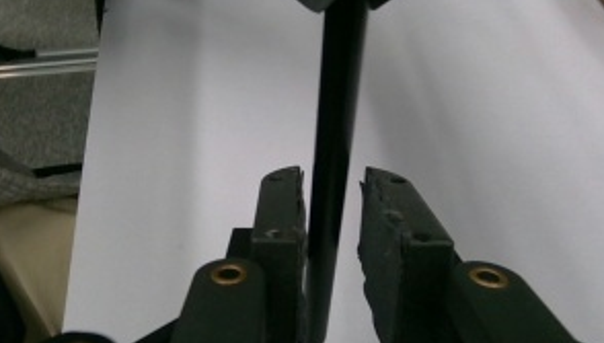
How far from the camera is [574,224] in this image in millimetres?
196

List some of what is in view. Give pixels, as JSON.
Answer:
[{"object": "slim black brush", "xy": [335, 109]}]

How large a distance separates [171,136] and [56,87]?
2.560 ft

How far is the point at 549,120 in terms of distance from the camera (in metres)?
0.228

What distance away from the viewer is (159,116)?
0.730 feet

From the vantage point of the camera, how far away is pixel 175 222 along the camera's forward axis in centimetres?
19.2

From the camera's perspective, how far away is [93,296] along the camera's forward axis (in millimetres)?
173

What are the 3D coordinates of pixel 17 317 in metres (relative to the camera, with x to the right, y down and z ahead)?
(-0.173, 0.089, 0.264)

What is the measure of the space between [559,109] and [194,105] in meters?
0.187

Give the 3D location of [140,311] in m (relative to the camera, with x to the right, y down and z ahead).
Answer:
(-0.063, 0.054, 0.171)

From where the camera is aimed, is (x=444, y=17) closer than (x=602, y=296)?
No

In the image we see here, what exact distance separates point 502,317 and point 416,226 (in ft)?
0.070

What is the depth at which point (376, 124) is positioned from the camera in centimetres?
22.4

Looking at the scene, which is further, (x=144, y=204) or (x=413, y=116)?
(x=413, y=116)

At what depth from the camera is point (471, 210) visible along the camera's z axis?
0.199 m

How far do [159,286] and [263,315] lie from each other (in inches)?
5.00

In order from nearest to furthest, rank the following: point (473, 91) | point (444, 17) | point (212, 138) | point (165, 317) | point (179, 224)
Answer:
1. point (165, 317)
2. point (179, 224)
3. point (212, 138)
4. point (473, 91)
5. point (444, 17)

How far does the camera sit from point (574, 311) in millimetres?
175
